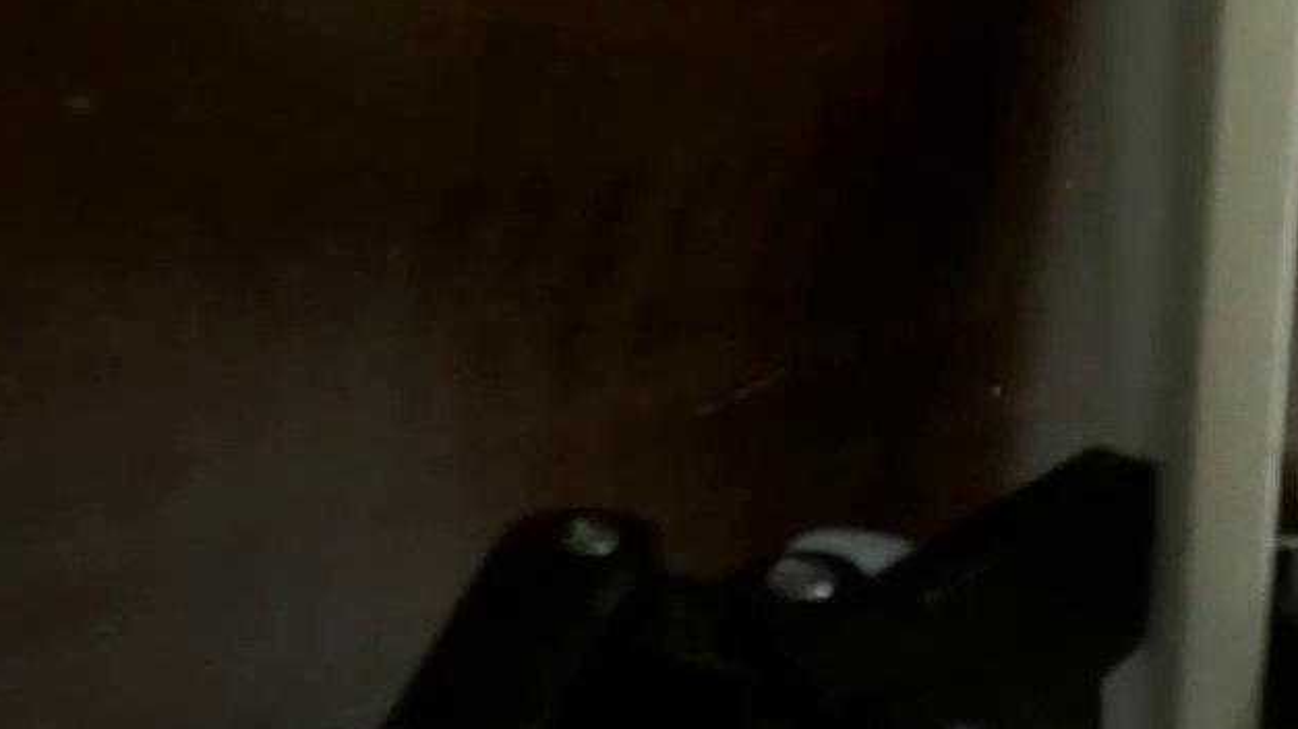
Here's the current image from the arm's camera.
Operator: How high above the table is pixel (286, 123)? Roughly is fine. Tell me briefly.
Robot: Its height is 0 in.
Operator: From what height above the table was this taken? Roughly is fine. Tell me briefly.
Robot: It's 8 in up.
